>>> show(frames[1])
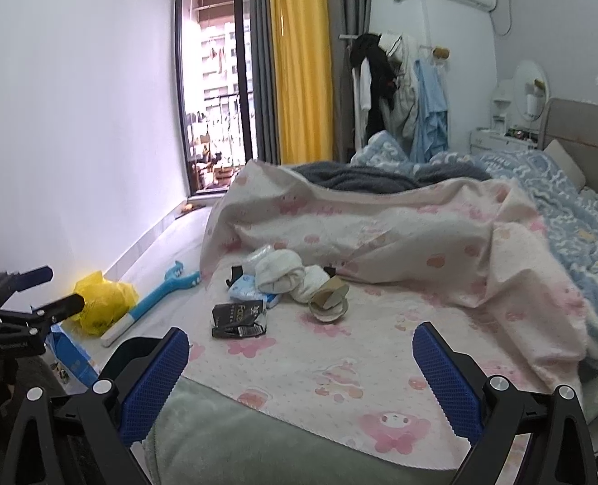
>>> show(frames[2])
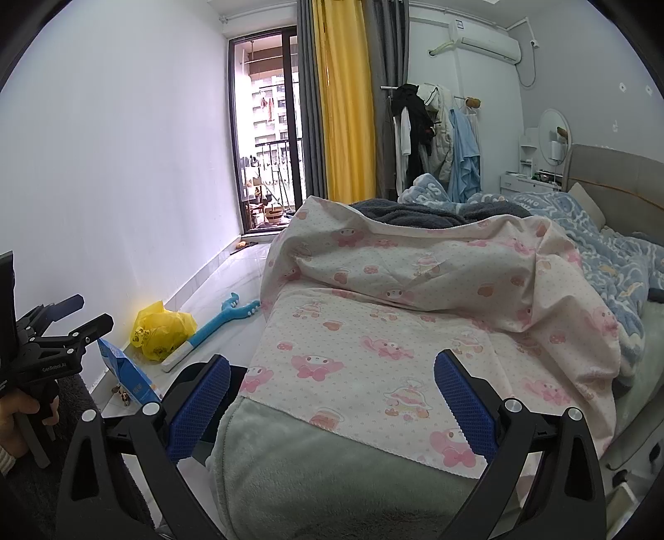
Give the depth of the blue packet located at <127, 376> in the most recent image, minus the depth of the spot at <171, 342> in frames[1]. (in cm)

47.2

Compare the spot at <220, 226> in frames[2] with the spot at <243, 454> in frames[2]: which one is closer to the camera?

spot at <243, 454> in frames[2]

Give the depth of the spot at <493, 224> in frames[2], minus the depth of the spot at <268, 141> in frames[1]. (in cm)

-163.4

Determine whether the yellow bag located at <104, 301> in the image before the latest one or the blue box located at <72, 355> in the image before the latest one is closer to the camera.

blue box

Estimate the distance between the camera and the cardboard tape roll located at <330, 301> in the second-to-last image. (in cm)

38.1

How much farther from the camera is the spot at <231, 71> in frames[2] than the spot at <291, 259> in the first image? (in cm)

139.0

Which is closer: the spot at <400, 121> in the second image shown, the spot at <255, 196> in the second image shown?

spot at <400, 121> in the second image shown

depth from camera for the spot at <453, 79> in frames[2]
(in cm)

166.3

